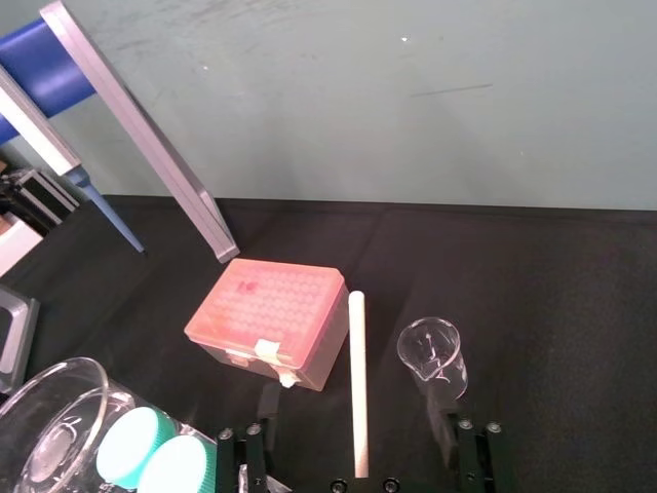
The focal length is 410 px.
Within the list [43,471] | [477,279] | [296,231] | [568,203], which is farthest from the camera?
[568,203]

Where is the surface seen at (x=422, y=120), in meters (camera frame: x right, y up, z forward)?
(0.147, 0.217, 0.661)

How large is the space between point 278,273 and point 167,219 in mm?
329

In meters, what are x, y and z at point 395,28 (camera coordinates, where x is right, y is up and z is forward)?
(0.089, 0.316, 0.564)

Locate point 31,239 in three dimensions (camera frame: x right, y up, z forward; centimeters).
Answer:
(-109.3, 4.8, 145.2)

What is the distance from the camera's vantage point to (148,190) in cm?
127.1

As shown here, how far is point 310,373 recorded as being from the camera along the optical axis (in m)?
0.29

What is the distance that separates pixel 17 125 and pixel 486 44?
536 millimetres

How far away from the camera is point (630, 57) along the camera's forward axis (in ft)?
1.55

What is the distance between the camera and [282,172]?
35.96 inches

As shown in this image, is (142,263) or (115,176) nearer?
(142,263)

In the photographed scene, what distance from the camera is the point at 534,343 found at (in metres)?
0.28

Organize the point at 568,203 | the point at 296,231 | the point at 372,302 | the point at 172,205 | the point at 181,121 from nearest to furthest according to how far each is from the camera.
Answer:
the point at 372,302 < the point at 296,231 < the point at 172,205 < the point at 568,203 < the point at 181,121

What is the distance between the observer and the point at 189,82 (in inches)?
32.03

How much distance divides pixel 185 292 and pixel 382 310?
0.24 metres

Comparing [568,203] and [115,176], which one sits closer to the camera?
[568,203]

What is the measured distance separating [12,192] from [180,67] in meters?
0.49

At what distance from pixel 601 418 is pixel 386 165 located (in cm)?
59.9

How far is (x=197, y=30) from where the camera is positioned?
70.7cm

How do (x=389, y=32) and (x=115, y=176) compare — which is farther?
(x=115, y=176)

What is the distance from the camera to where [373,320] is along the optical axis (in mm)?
341

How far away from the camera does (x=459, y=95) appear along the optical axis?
1.970 ft

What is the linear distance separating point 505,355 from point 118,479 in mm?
241
